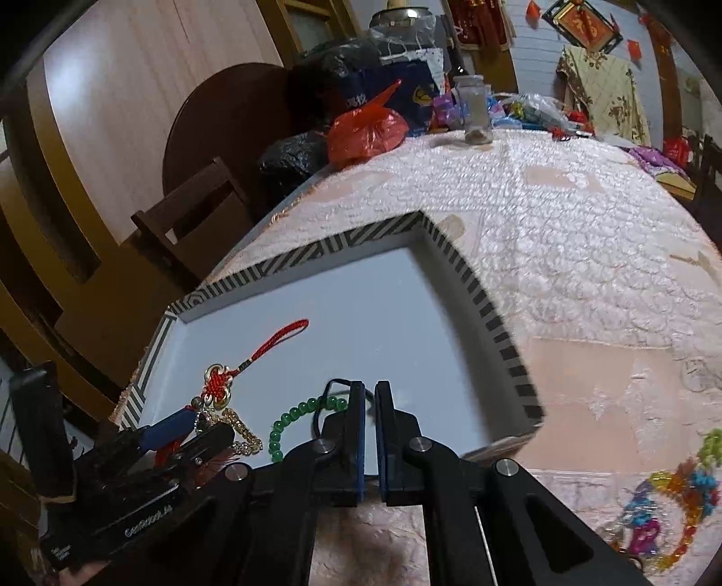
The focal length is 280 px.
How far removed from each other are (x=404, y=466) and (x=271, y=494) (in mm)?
39

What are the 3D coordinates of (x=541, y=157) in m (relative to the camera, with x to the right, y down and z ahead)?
(0.356, -0.325, 0.401)

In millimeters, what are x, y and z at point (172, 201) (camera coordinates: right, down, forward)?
(-553, -343, 611)

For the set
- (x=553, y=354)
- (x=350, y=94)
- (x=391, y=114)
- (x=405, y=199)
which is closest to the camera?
(x=553, y=354)

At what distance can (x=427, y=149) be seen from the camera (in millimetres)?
541

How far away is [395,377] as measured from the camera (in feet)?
0.615

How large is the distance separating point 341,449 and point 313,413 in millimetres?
112

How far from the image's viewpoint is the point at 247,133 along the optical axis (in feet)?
3.109

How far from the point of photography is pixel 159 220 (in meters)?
0.576

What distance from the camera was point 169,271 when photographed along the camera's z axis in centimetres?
64.5

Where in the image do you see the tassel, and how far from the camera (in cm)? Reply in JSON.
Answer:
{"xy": [221, 383], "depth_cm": 22.5}

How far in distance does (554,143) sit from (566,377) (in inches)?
25.18

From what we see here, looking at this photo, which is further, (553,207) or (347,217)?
(347,217)

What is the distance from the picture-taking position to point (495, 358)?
0.157 meters

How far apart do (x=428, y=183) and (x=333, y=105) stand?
1.008 m

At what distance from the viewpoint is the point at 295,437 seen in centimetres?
17.6

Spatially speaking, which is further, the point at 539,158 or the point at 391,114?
the point at 391,114

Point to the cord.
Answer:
[336, 383]

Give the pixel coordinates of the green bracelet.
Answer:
(292, 416)

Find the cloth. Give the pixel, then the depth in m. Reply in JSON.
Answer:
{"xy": [587, 235], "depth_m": 0.226}

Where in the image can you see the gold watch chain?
[242, 433]

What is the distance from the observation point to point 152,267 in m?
0.602
